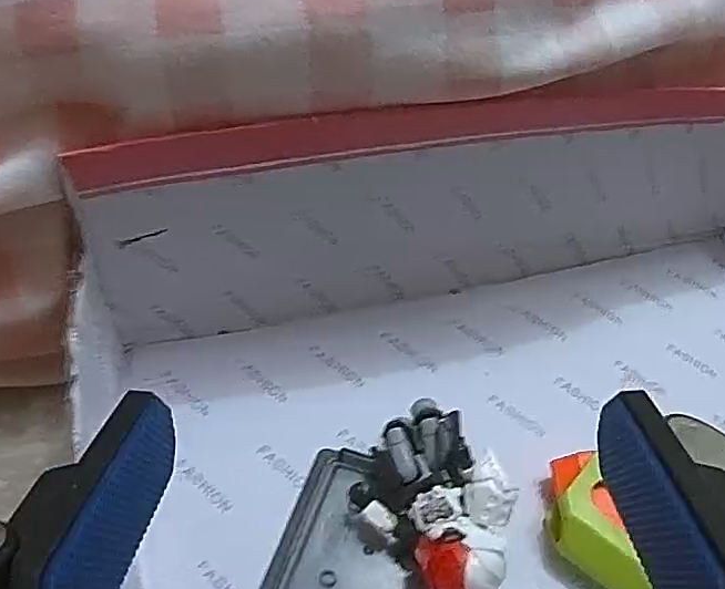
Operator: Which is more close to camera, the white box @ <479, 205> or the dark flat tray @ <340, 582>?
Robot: dark flat tray
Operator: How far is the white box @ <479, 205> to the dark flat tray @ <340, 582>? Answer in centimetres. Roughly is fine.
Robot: 13
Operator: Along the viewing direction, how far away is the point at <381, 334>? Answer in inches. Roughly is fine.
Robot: 10
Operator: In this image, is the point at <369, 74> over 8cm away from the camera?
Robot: Yes.
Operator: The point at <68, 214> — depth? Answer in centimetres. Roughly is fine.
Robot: 18
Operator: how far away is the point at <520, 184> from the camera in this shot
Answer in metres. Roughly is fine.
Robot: 0.23
